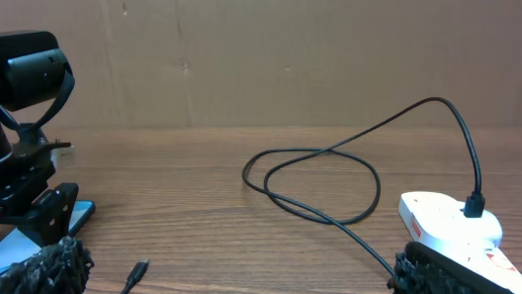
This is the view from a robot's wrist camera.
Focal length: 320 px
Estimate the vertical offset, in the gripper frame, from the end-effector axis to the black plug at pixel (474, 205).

Down 10.3cm

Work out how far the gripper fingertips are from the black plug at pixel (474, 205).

28.4cm

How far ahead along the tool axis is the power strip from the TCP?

13.7cm

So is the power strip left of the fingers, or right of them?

Right

